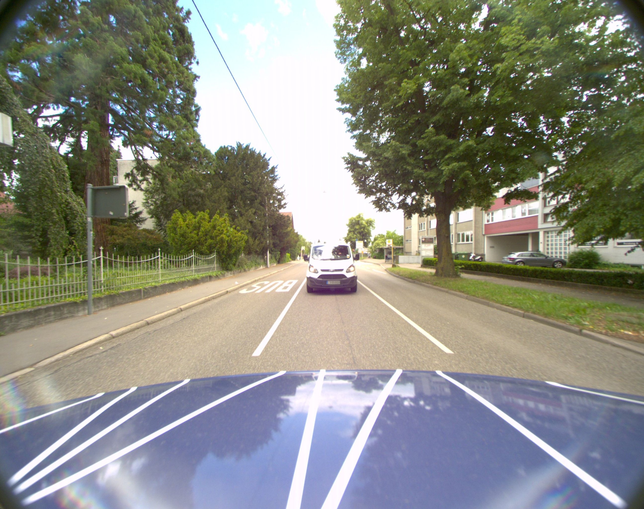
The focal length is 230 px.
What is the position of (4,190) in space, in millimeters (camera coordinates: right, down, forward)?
(-9762, -2049, 6930)

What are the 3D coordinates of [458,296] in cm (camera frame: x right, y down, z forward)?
(492, 144, 821)

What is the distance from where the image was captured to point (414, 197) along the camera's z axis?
536 inches

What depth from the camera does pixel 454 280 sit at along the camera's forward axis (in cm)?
1053

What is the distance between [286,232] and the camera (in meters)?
28.1

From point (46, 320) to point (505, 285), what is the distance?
50.3 feet

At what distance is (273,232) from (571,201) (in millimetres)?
23569

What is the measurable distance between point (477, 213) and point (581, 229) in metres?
27.8

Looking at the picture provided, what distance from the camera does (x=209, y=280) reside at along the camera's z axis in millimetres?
11998

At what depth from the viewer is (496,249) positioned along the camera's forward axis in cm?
3063

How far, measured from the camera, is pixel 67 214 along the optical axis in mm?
7285

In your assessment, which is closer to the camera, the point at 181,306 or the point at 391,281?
the point at 181,306

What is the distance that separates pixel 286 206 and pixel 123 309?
22079 millimetres

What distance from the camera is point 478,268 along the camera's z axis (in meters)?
14.8

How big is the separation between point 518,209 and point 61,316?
116ft

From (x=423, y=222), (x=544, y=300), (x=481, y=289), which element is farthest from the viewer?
(x=423, y=222)

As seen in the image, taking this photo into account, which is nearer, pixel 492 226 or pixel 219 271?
pixel 219 271

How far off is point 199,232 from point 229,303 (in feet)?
23.4

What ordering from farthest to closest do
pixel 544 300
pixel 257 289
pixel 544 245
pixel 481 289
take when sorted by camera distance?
pixel 544 245 → pixel 257 289 → pixel 481 289 → pixel 544 300

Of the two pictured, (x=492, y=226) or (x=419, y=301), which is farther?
(x=492, y=226)

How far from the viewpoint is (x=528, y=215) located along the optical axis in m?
24.4

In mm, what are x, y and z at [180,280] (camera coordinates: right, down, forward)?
(-6240, 1007, 9856)

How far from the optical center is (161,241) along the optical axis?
51.7 feet
